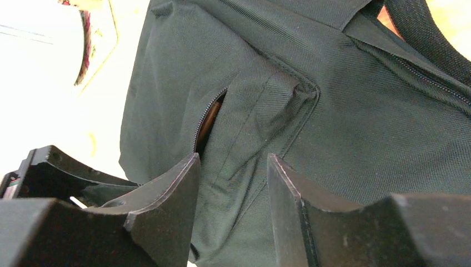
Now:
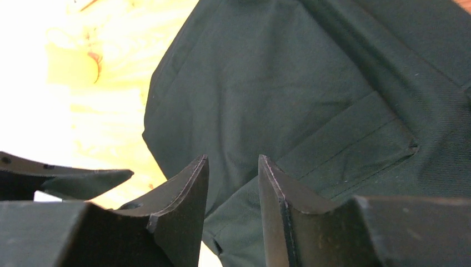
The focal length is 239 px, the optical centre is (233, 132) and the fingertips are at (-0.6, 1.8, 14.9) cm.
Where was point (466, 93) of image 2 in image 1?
[345, 33]
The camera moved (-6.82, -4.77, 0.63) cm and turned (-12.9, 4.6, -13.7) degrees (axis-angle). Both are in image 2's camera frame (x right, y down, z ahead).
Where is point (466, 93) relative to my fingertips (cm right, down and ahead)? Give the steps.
Same point in image 1: (345, 33)
Lens distortion: small
Without the rotation = (345, 33) rotated by (12.9, -4.6, 13.7) degrees = (362, 0)
Shift in x = 362 - 466 = -104 px
Pixels from centre = 362 - 233 = 129 px
Depth = (focal length · move right - pixels from centre · move ahead) / shift = (239 · (-6.82) - 129 · 0.63) / (-104) = (-1629.98 - 81.27) / (-104) = -1711.25 / (-104) = 16.5 cm
Right of the camera ≈ 16.3 cm
Down from the camera ≈ -2.7 cm
From the fingertips = (right, down, depth) - fingertips = (16.3, -2.7, 16.5) - (-0.6, 1.8, 14.9) = (16.9, -4.5, 1.6) cm
If I closed now, would that point be between the fingertips? no
